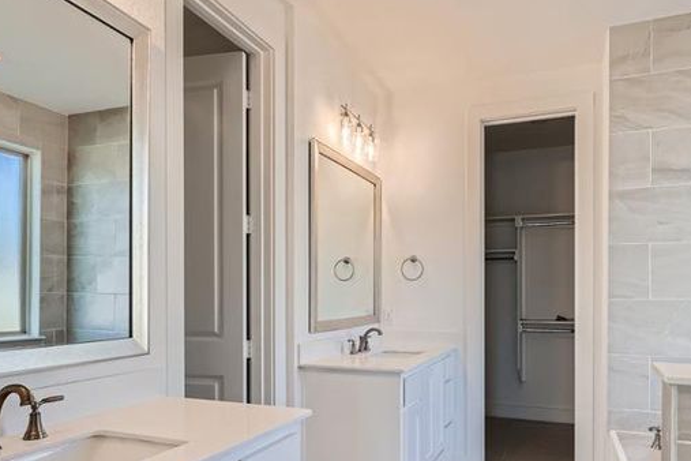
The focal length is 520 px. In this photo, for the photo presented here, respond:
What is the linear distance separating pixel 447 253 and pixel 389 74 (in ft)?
4.14

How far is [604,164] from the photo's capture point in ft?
9.78

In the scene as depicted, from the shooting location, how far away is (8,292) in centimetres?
135

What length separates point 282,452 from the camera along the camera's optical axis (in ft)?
4.46

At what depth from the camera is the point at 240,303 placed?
2.46 meters

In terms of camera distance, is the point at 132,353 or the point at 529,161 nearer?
the point at 132,353

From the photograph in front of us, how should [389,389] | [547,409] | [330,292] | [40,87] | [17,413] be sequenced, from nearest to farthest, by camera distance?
1. [17,413]
2. [40,87]
3. [389,389]
4. [330,292]
5. [547,409]

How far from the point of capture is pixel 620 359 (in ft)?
8.75

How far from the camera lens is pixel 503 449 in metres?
3.79

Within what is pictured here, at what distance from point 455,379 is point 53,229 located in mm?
2550

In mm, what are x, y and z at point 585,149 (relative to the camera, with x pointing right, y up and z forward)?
(1497, 485, 3196)

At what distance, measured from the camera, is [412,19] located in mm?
2874

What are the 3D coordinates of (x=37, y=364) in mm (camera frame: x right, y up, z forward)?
(-774, -348, 1322)

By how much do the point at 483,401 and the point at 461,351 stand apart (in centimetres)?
37

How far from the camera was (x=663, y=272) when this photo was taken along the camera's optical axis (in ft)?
8.67

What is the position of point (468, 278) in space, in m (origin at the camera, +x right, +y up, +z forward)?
(0.83, -0.34, 3.40)

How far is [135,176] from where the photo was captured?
1.69 meters

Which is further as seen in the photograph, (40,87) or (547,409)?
(547,409)

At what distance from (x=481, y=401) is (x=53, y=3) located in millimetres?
3038

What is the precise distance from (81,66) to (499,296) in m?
4.04

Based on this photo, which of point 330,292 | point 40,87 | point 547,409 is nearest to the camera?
point 40,87

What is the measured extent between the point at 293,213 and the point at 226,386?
901 mm

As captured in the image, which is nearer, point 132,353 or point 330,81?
point 132,353
